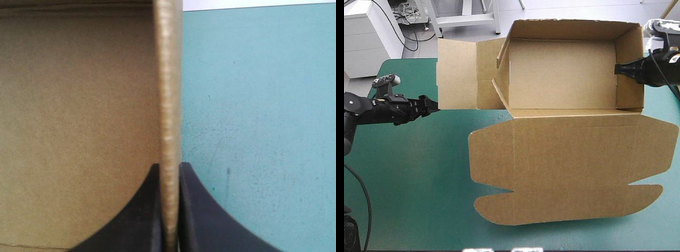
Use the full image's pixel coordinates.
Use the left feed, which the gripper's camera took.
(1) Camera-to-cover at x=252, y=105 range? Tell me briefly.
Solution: The depth at the cover at x=252, y=105 is 47.3 centimetres.
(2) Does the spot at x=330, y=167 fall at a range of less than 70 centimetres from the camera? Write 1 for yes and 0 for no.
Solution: 1
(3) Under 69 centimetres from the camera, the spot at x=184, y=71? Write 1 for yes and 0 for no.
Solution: 1
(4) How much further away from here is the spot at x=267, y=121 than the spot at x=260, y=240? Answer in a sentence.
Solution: Behind the spot at x=260, y=240, at a greater camera distance, sits the spot at x=267, y=121, by 39.2 centimetres.
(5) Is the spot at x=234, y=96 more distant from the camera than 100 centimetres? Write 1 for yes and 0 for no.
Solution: 0
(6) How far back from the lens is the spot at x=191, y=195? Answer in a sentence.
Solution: The distance from the camera to the spot at x=191, y=195 is 8.9 centimetres.
